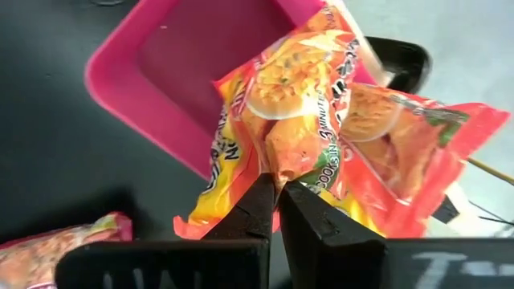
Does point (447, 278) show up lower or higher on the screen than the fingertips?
lower

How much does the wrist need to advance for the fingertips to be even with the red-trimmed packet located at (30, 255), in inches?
2.9 inches

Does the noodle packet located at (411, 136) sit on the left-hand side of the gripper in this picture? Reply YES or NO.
NO

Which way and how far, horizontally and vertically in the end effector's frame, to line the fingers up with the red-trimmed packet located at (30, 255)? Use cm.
left 19.9 centimetres, down 11.0 centimetres

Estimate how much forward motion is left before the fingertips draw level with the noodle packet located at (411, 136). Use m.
0.043 metres

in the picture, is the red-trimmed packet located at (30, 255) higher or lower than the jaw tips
lower

